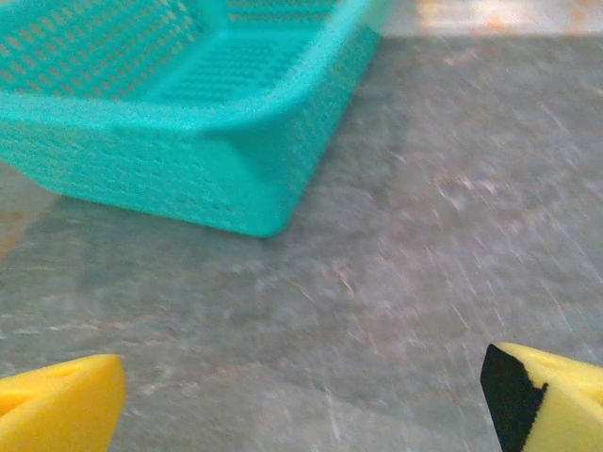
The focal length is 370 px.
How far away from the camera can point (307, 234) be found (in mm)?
219

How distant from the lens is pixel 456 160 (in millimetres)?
243

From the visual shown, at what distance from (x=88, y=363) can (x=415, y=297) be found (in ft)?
0.471

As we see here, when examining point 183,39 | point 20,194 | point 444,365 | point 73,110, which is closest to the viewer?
point 73,110

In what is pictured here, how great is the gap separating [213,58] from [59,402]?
0.394 m

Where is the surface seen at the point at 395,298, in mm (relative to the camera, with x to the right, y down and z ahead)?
(49, 35, 183)

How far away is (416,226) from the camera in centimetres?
21.1

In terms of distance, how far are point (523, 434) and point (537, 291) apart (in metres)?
0.116

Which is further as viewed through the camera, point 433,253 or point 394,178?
point 394,178

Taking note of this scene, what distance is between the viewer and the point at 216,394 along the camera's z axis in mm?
164

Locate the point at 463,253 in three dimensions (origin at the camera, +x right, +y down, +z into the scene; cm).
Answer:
(8.8, 1.4, 19.4)

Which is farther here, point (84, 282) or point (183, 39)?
point (183, 39)

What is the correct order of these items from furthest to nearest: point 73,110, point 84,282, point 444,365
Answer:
point 84,282 → point 444,365 → point 73,110

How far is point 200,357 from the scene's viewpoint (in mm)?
177

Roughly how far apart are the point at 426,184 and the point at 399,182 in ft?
0.055

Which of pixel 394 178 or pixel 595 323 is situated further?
pixel 394 178

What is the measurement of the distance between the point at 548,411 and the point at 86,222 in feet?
0.883

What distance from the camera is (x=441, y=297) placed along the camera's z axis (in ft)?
0.591

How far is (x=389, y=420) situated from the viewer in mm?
148

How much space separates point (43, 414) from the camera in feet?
0.229

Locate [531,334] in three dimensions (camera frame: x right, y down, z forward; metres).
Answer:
(0.104, 0.048, 0.162)

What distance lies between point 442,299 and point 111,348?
0.168 meters

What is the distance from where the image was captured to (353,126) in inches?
11.19
